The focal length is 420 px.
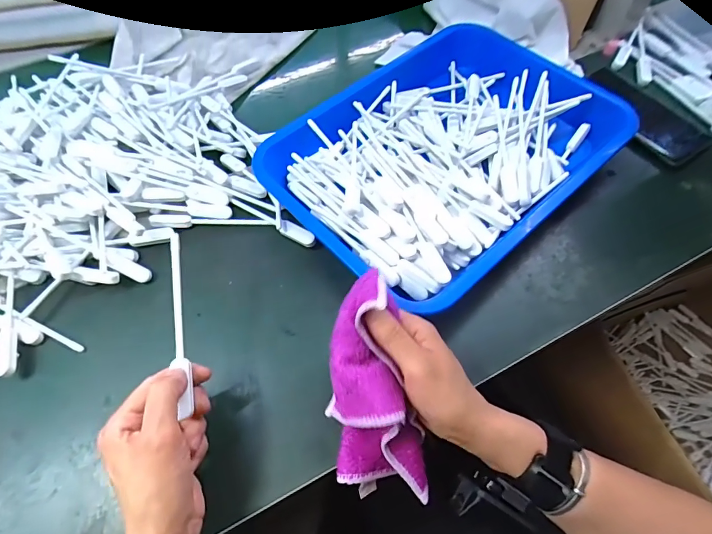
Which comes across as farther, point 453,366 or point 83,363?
point 83,363

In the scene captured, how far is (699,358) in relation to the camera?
3.127ft

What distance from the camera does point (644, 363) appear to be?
37.91 inches

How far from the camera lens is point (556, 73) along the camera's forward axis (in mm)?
515

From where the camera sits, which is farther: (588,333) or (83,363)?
(588,333)

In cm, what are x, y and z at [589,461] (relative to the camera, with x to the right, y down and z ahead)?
(17.4, 14.6, 31.6)

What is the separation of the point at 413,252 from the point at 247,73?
1.197 feet

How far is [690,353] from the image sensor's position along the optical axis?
37.70 inches

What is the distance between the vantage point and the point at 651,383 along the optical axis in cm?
95.1

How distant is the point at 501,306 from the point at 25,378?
17.50 inches

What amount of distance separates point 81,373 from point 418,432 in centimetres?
30.7

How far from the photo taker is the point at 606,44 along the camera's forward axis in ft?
1.910

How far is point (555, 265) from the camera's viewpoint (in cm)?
42.7

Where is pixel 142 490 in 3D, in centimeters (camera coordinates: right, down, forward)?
(-13.5, 14.2, 26.7)

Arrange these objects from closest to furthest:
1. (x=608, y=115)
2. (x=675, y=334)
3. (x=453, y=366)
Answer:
(x=453, y=366) < (x=608, y=115) < (x=675, y=334)

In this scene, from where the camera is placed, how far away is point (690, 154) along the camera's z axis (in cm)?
49.1

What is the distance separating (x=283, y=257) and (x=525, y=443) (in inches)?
10.80

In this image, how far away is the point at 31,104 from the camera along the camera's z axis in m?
0.496

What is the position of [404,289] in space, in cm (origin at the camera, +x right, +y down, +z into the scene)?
(4.6, 2.1, 39.7)

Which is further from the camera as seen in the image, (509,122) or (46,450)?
(509,122)

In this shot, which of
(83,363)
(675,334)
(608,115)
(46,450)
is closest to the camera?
(46,450)

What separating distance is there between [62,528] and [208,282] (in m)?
0.226

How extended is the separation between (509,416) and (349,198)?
23.9cm
